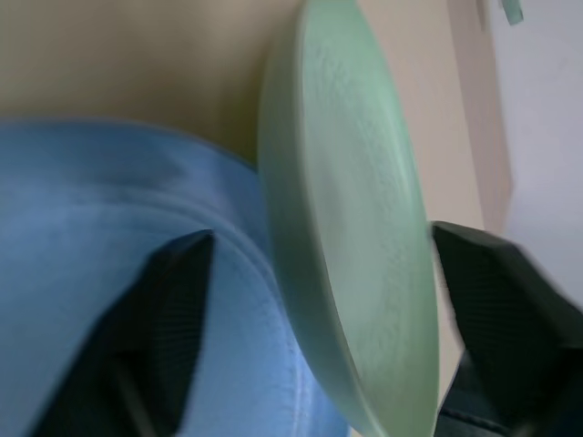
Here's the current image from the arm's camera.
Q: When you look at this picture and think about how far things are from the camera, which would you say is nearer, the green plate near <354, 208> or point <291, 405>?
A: point <291, 405>
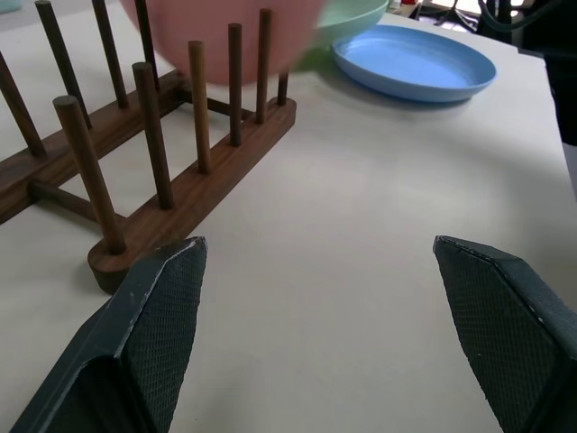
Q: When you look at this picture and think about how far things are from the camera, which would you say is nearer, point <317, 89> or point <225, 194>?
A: point <225, 194>
